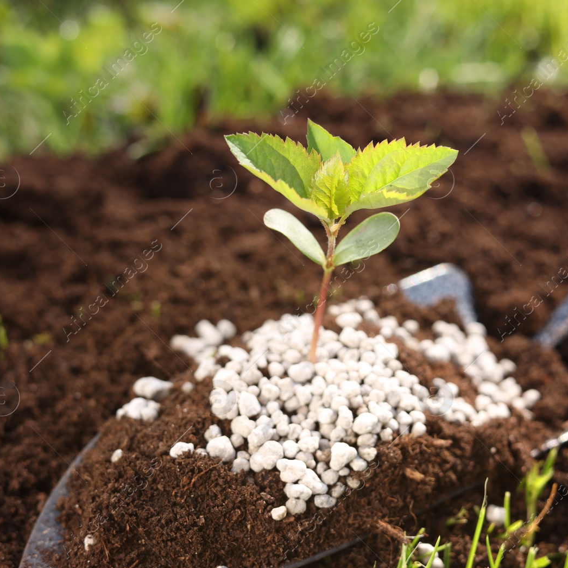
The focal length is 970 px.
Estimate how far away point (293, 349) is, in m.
0.323
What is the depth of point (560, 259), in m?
0.417
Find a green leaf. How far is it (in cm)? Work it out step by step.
Location: (395, 173)
Edges: (348, 188), (456, 152)
Size in pixels = sqrt((456 - 348)^2 + (188 - 152)^2) = 114 px
Actual size ≈ 3.3 cm
Distance from the camera = focal length * actual size / size in pixels = 970 * 3.3 / 114 = 28.1 cm
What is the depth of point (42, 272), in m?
0.413
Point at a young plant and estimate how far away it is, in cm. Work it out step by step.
Location: (338, 192)
Edges: (240, 164), (423, 192)
Size in pixels = sqrt((423 - 240)^2 + (192 - 164)^2) = 185 px
Actual size ≈ 5.4 cm
Distance from the camera = focal length * actual size / size in pixels = 970 * 5.4 / 185 = 28.3 cm
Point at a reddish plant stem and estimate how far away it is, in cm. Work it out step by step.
Location: (323, 289)
Edges: (313, 362), (334, 225)
Size in pixels = sqrt((334 - 313)^2 + (362 - 225)^2) = 139 px
Actual size ≈ 4.3 cm
Distance from the camera = focal length * actual size / size in pixels = 970 * 4.3 / 139 = 30.0 cm
